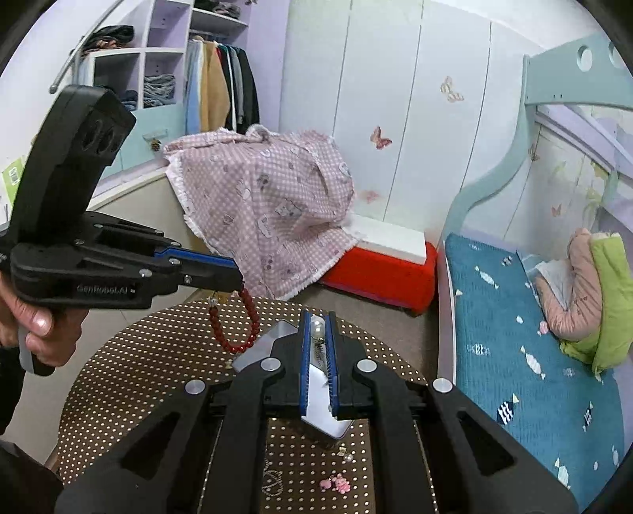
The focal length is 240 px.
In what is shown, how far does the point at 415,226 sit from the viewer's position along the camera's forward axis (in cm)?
140.7

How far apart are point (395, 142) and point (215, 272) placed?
1340 mm

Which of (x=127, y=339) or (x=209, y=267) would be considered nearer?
(x=209, y=267)

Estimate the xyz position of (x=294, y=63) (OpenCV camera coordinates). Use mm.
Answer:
(-126, -1149, 1102)

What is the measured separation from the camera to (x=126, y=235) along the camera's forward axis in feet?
0.429

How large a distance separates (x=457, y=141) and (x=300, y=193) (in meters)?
0.915

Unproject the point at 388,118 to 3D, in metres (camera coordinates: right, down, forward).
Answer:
(0.395, -0.761, 1.140)

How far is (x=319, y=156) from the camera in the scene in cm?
108.4

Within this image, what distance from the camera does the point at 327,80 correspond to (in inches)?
43.95

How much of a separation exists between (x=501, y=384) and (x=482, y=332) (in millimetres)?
226

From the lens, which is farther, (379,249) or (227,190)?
(379,249)

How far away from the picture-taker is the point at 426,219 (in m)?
1.359

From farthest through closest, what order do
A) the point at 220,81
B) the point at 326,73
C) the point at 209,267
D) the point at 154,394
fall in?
the point at 326,73
the point at 220,81
the point at 154,394
the point at 209,267

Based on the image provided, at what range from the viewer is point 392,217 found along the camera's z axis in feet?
4.717

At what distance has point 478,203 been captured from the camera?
1.160 meters

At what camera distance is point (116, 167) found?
675 mm

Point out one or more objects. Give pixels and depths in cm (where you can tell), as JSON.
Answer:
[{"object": "pearl necklace", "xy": [318, 327]}, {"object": "pink checked cloth", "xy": [269, 213], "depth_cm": 89.7}, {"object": "red box", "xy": [379, 276], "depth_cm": 125.6}]

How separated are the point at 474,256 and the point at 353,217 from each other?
29.66 inches
